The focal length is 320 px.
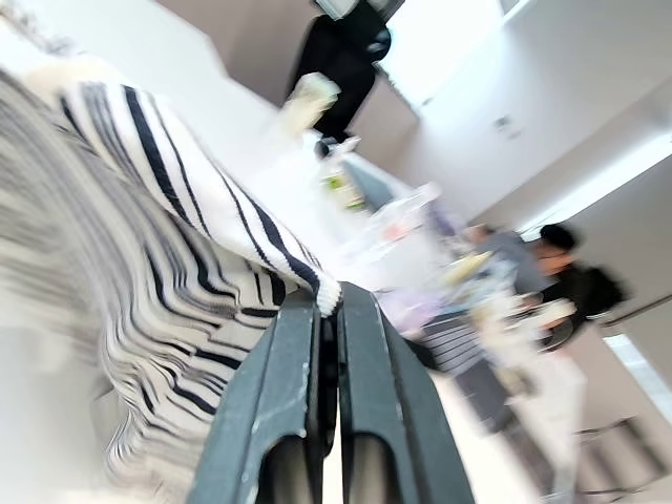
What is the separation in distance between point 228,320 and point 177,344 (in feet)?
0.11

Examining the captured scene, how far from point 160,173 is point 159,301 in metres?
0.07

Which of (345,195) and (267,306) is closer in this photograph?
(267,306)

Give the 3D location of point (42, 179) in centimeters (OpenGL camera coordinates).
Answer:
(-13.9, 4.4, -15.1)

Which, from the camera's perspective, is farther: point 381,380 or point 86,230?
point 86,230

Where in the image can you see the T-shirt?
(190, 231)

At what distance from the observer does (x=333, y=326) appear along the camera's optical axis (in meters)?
0.08

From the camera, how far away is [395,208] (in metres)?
0.62

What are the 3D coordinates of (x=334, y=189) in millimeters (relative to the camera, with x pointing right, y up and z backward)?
(-1, 215, -846)

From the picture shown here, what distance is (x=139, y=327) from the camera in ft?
0.47

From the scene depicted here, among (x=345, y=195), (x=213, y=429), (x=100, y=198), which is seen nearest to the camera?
(x=213, y=429)

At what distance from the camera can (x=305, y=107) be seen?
32.94 inches

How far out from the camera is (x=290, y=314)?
0.07 metres

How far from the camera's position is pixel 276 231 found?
90 millimetres

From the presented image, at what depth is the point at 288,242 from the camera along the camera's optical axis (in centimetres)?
8.9

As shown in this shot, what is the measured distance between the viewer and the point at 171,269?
0.409ft

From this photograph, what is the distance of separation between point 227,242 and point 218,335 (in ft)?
0.17

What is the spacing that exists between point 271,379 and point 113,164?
7.6cm
